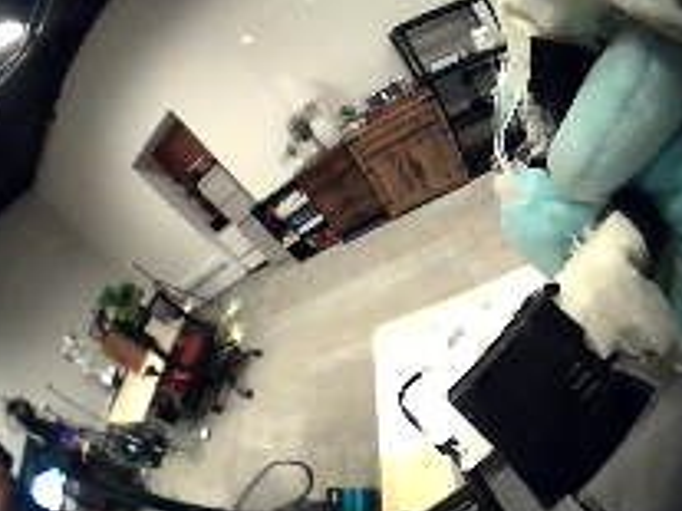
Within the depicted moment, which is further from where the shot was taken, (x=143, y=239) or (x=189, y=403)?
(x=143, y=239)

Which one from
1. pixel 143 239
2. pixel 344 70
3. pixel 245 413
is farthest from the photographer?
pixel 143 239

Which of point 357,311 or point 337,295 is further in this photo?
point 337,295

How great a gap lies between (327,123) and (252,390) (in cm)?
241.6

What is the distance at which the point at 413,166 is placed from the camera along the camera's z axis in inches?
82.58

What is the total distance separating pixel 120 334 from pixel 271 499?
227.0 centimetres

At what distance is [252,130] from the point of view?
7.423 ft

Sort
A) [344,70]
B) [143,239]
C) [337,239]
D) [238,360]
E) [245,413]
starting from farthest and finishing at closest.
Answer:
[143,239]
[337,239]
[238,360]
[344,70]
[245,413]

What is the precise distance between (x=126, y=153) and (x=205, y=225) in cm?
143.8

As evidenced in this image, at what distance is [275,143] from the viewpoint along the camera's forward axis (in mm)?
2353

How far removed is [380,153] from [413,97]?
1.779 feet

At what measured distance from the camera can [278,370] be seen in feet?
6.07

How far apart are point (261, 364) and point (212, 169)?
211.8 centimetres

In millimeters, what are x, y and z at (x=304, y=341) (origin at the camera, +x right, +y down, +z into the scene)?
(-294, 691, 1934)

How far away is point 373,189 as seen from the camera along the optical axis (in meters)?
2.36

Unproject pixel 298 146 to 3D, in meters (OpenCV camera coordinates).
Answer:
(-0.408, -1.054, 2.301)

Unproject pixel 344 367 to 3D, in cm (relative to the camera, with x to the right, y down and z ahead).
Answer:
(2.2, 73.2, 153.5)

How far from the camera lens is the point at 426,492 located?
0.896 feet

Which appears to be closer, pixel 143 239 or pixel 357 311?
pixel 357 311

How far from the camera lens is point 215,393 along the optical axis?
6.740ft

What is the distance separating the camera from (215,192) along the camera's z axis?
268.2 centimetres

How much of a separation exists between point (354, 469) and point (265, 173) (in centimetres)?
264.8

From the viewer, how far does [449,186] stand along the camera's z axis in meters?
2.18
